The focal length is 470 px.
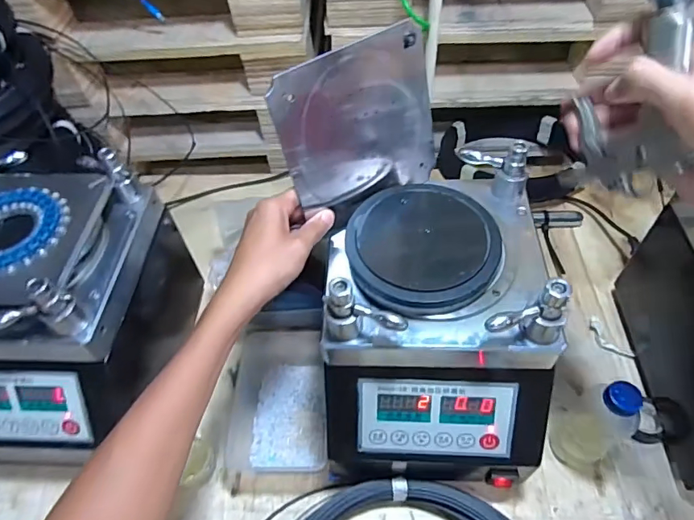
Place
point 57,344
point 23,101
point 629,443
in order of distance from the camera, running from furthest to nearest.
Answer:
point 23,101
point 629,443
point 57,344

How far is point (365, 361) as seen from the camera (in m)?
0.45

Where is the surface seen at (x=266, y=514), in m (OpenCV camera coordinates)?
(-0.095, 0.301, 0.552)

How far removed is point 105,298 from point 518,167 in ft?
1.47

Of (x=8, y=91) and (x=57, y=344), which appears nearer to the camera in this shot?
(x=57, y=344)

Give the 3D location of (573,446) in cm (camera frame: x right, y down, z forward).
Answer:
(27.7, 22.8, 57.0)

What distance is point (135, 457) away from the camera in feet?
1.05

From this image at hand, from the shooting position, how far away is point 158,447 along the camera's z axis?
0.33 m

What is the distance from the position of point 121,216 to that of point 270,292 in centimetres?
24.5

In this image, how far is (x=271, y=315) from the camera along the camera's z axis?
26.49 inches

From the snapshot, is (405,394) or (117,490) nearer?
(117,490)

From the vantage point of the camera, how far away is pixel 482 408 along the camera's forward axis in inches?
18.06

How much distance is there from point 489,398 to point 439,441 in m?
0.07

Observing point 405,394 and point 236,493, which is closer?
point 405,394

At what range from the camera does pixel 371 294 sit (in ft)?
1.43

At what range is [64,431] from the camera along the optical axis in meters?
0.50

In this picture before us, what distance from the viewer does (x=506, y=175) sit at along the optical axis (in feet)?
1.64

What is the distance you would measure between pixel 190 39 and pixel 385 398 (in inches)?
28.81

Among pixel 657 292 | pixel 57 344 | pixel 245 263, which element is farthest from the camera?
pixel 657 292

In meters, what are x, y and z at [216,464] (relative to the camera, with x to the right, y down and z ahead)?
(-0.166, 0.259, 0.592)

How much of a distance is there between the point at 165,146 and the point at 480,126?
0.73 metres

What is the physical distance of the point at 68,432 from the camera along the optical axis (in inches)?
19.75

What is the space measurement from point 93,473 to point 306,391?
34.4 centimetres
